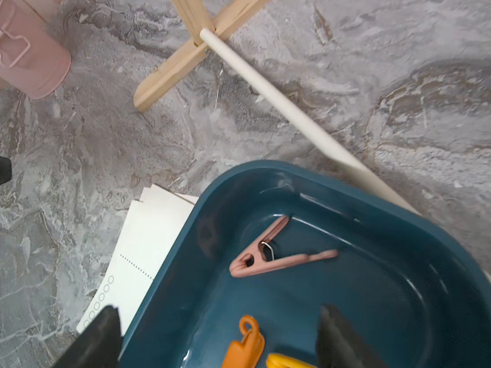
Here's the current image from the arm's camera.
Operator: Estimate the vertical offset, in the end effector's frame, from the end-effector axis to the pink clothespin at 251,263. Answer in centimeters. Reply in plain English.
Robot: The TCP, moving up or down in the gripper's frame to center on the pink clothespin at 251,263, needs to go 9 centimeters down.
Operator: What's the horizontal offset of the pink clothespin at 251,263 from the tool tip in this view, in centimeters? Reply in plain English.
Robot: The horizontal offset in the image from the tool tip to the pink clothespin at 251,263 is 2 centimeters right.
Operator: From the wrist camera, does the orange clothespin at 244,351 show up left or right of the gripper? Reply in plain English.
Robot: The orange clothespin at 244,351 is positioned to the gripper's right.
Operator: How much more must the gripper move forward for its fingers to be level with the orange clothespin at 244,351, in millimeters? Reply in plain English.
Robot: In the gripper's forward direction, the gap from the tips to the orange clothespin at 244,351 measures 59 millimeters.
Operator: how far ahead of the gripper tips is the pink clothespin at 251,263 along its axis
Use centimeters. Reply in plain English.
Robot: The fingertips would draw even with the pink clothespin at 251,263 after a forward move of 11 centimeters.
